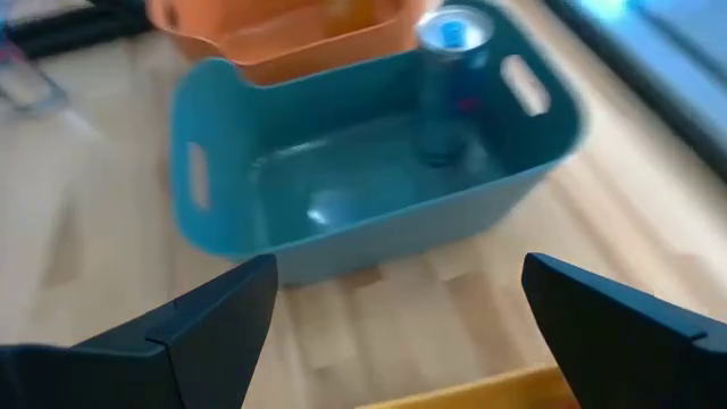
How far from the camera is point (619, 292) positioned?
7.7 cm

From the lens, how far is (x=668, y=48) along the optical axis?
43.3 cm

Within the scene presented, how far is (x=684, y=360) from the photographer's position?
58mm

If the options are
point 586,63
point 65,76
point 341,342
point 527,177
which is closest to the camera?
point 527,177

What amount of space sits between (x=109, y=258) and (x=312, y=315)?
210mm

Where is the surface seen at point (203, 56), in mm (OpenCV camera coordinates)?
(-151, -136, 332)

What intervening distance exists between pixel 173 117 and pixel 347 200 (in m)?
0.162

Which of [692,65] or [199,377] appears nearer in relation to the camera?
[199,377]

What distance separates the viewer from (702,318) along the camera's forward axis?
66 millimetres

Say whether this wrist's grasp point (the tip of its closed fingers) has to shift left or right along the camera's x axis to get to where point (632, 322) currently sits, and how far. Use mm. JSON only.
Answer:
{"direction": "right", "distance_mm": 38}

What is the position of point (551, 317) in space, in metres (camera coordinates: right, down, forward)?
(0.046, 0.028, 0.092)

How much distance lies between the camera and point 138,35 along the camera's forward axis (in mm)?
522

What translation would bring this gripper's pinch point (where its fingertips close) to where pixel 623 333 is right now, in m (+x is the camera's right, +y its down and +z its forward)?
(0.038, 0.006, -0.039)

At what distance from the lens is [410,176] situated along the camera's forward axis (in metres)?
0.364

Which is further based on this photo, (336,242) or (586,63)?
(586,63)

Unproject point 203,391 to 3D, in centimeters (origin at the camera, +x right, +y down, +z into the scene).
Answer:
(-3.1, 3.5, 6.8)

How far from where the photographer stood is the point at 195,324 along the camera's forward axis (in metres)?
0.065

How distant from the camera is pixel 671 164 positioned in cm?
35.3

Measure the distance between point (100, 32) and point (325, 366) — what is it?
55.0cm

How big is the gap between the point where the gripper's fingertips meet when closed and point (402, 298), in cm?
20.9

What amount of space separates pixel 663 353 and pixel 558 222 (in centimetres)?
29.7

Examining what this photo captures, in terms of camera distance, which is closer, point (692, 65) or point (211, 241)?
point (211, 241)

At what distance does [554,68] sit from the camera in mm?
260

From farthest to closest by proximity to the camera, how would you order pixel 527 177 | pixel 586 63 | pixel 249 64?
pixel 586 63, pixel 249 64, pixel 527 177

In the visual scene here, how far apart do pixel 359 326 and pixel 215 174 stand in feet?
0.574

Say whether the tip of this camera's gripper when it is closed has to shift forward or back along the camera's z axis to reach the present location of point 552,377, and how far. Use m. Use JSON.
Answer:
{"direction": "forward", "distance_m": 0.114}

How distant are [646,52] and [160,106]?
581mm
